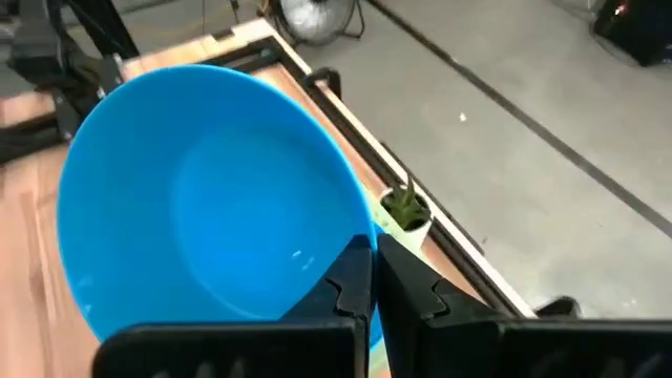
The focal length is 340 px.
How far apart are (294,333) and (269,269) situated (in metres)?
0.12

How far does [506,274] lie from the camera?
1.35 meters

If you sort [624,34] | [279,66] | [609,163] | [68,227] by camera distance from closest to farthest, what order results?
[68,227]
[279,66]
[609,163]
[624,34]

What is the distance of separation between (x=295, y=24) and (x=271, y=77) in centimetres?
136.0

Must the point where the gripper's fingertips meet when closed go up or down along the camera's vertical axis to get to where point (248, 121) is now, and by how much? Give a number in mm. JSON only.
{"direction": "up", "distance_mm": 46}

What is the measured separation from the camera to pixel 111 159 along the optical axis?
129mm

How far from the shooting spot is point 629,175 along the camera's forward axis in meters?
1.63

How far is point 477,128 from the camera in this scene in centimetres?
179.4

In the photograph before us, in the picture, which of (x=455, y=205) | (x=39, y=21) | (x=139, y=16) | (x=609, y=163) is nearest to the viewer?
(x=39, y=21)

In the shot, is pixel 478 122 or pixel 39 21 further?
pixel 478 122

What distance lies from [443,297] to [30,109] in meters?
0.86

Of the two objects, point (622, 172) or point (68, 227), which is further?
point (622, 172)

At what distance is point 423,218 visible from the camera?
0.43 meters

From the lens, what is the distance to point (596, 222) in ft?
4.86

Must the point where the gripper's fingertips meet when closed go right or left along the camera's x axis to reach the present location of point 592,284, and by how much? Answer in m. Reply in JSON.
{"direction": "right", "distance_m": 0.970}

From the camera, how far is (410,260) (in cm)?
8.3

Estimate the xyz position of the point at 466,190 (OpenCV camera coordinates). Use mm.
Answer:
(572, -3, 1573)

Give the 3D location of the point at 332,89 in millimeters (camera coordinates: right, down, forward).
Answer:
(-22, -207, 693)

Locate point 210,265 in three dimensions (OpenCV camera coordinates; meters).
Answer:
(-0.061, 0.034, 0.155)

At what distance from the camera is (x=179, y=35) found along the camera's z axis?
2.19 m

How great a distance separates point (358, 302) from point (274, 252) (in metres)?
0.09

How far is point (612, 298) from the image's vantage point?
50.84 inches

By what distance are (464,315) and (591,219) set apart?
1.79m

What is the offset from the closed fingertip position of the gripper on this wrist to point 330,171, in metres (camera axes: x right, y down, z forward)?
(-0.015, -0.026, 0.021)

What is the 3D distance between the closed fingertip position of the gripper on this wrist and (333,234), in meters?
0.03

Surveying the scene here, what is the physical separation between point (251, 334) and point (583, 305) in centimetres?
160.3

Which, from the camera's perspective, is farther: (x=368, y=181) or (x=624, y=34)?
(x=624, y=34)
